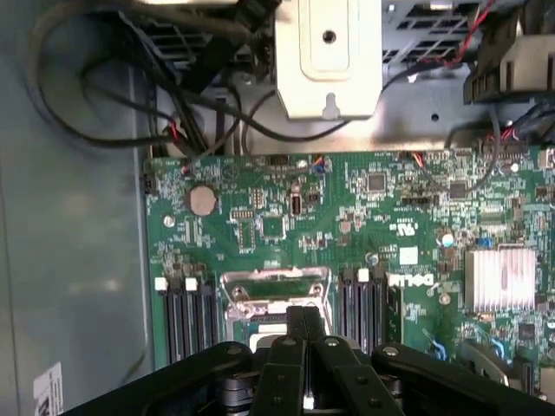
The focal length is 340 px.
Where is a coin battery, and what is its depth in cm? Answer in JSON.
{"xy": [202, 200], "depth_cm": 23.6}
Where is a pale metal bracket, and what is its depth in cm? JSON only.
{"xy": [327, 60], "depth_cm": 15.3}
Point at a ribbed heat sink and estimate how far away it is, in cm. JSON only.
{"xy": [501, 278], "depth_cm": 23.6}
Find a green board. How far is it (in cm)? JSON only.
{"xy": [347, 217], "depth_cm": 24.2}
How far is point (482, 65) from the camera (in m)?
0.180
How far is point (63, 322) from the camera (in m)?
0.147
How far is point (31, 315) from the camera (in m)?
0.127
